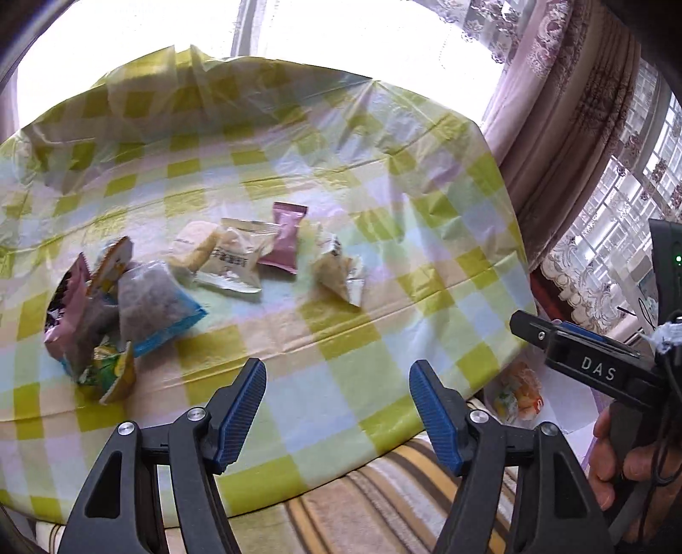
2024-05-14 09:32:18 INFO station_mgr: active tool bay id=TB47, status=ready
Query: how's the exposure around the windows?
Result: overexposed, blown out to white
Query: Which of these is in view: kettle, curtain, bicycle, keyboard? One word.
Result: Curtain
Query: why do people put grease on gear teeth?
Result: It cuts friction and wear where the teeth mesh.
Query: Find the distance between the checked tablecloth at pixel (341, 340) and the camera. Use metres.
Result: 0.220m
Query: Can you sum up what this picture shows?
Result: Two black grippers with blue pads face a checked plastic cloth with small packets and wrappers on it, while a hand holds a black device at the right.
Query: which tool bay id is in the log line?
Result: TB47
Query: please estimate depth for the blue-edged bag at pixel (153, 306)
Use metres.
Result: 0.159m
